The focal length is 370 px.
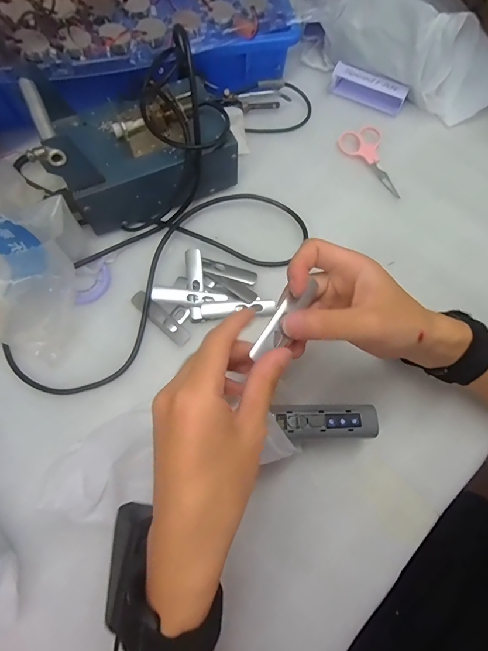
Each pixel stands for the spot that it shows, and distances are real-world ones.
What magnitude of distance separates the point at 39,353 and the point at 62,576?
0.197m

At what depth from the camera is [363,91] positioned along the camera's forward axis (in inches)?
19.28

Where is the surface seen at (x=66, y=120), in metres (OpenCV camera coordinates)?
(-0.188, -0.217, 0.389)

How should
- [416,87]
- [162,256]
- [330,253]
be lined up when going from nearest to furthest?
1. [330,253]
2. [162,256]
3. [416,87]

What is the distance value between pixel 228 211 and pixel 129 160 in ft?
0.392

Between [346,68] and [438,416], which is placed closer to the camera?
[438,416]

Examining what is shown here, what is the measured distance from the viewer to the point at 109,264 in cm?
41.0

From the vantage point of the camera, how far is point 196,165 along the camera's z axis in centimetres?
38.9

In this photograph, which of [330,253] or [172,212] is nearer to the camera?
[330,253]

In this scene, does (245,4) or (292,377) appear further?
(245,4)

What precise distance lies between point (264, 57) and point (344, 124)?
0.437 ft

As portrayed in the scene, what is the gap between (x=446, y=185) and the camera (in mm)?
460

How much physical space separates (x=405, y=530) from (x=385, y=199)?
360 millimetres

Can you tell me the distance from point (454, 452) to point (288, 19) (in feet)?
1.707

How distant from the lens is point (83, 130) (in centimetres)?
38.8

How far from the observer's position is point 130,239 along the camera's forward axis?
417mm

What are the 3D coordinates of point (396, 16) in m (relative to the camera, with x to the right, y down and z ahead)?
(0.187, -0.379, 0.450)

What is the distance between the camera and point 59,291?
13.97 inches

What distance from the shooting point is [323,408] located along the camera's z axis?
1.073 ft

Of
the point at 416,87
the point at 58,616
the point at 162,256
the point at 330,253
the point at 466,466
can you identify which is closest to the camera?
the point at 330,253

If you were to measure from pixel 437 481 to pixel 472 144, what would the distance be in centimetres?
42.5

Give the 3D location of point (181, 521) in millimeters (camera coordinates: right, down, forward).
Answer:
(-32, 100, 187)

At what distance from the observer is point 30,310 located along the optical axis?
34.3 centimetres
